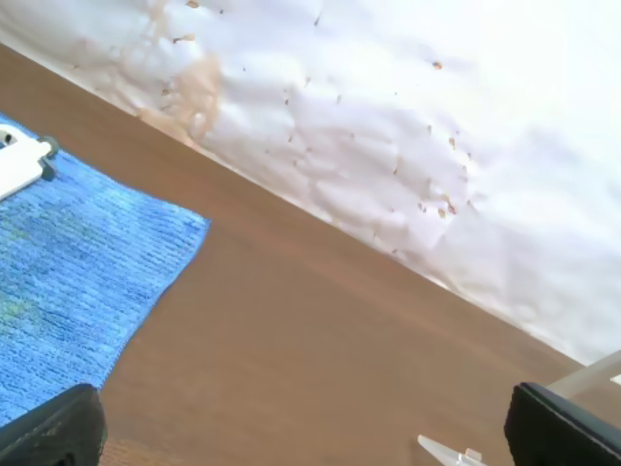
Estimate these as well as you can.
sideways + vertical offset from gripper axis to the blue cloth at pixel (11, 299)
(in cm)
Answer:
left: 18.7 / down: 7.7
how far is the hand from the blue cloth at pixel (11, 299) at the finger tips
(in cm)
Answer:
25.1
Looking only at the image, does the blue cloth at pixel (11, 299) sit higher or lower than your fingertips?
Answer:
higher
